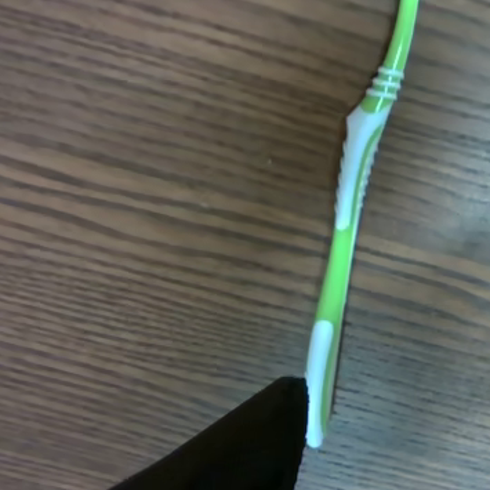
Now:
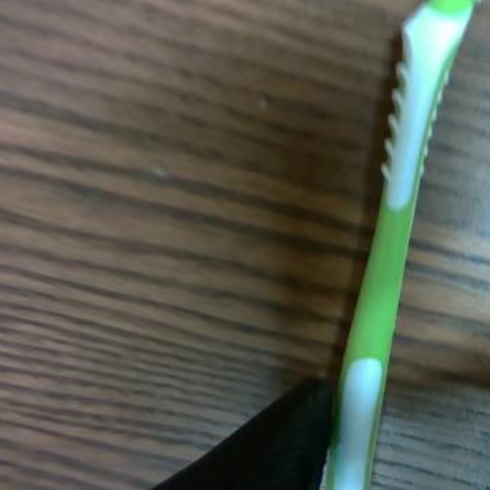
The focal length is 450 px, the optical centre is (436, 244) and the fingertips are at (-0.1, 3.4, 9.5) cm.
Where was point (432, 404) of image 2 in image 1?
[380, 353]
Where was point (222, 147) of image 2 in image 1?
[244, 189]
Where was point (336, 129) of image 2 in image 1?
[316, 178]
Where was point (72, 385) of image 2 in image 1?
[155, 338]
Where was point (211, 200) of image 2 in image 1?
[237, 223]
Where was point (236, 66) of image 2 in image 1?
[252, 138]
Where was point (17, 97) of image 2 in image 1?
[118, 159]
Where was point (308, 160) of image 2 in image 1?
[298, 197]
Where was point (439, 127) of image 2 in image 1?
[379, 177]
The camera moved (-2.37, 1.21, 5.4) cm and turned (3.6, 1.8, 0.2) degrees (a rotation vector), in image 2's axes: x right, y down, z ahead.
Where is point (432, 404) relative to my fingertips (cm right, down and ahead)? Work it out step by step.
Match in image 1: (380, 353)
Lens distortion: small
Without the rotation = (380, 353) rotated by (-3.6, -1.8, -0.2) degrees = (365, 384)
Parallax in x = 365 − 432 = -67 px
Pixels from centre = 365 − 436 = -71 px
Depth = (focal length × move right − pixels from centre × move ahead) / parallax = (450 × (-2.37) − (-71) × 5.4) / (-67) = (-1066.5 − (-383.4)) / (-67) = -683.1 / (-67) = 10.2 cm
Right of the camera = (x − centre x) × depth / focal length = (432 − 436) × 10.2 / 450 = -0.1 cm
Down from the camera = (y − centre y) × depth / focal length = (404 − 244) × 10.2 / 450 = 3.6 cm
Offset = (right, down, depth) − fingertips = (-0.1, 3.6, 10.2) − (-0.1, 3.4, 9.5) = (0.0, 0.2, 0.7) cm
Between the fingers? maybe
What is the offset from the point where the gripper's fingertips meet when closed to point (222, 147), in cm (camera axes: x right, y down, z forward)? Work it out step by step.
Match in image 1: (244, 189)
Lens distortion: small
Without the rotation = (244, 189) rotated by (-3.6, -1.8, -0.2) degrees = (228, 218)
Parallax in y = 218 − 147 = 71 px
Pixels from centre = 218 − 244 = -26 px
Depth = (focal length × move down − pixels from centre × move ahead) / parallax = (450 × 1.21 − (-26) × 5.4) / 71 = (544.5 − (-140.4)) / 71 = 684.9 / 71 = 9.6 cm
Right of the camera = (x − centre x) × depth / focal length = (222 − 436) × 9.6 / 450 = -4.6 cm
Down from the camera = (y − centre y) × depth / focal length = (147 − 244) × 9.6 / 450 = -2.1 cm
Offset = (right, down, depth) − fingertips = (-4.6, -2.1, 9.6) − (-0.1, 3.4, 9.5) = (-4.5, -5.5, 0.1) cm
Between the fingers? no
